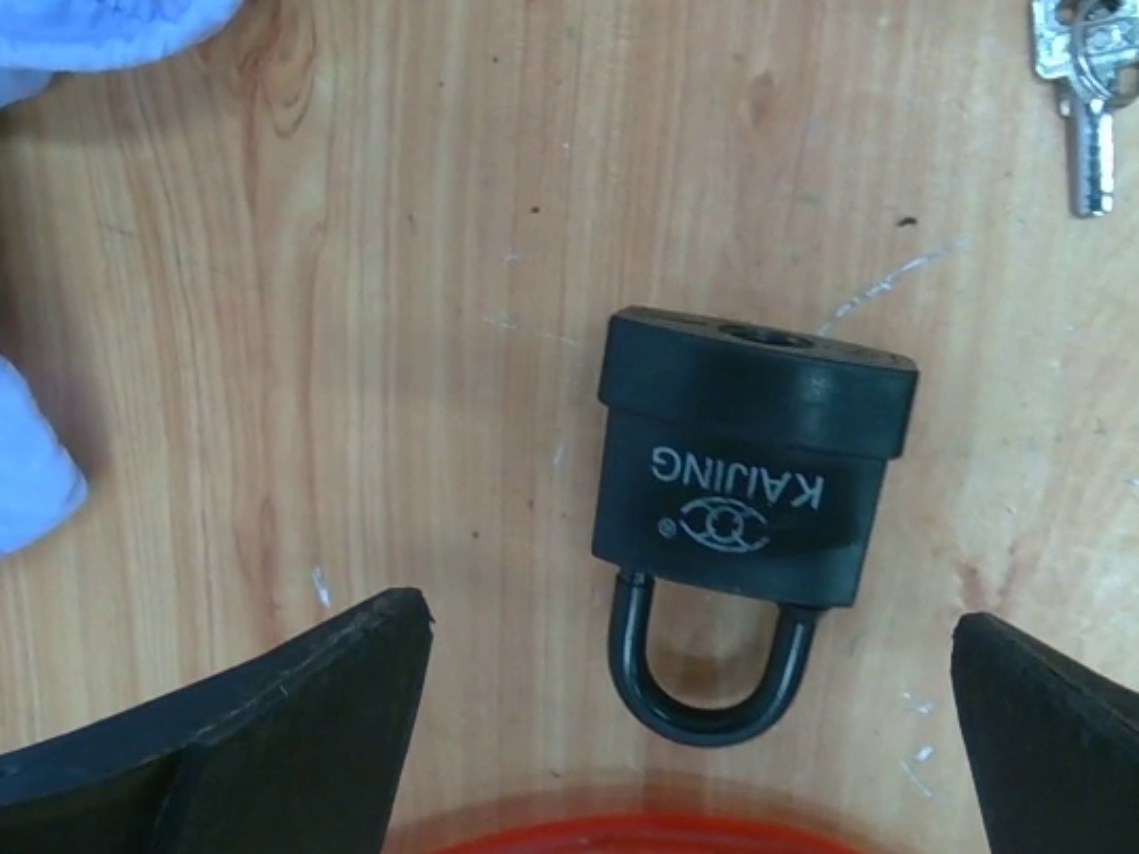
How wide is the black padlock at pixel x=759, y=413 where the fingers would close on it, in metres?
about 0.050 metres
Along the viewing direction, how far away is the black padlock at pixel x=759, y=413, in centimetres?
about 16.2 centimetres
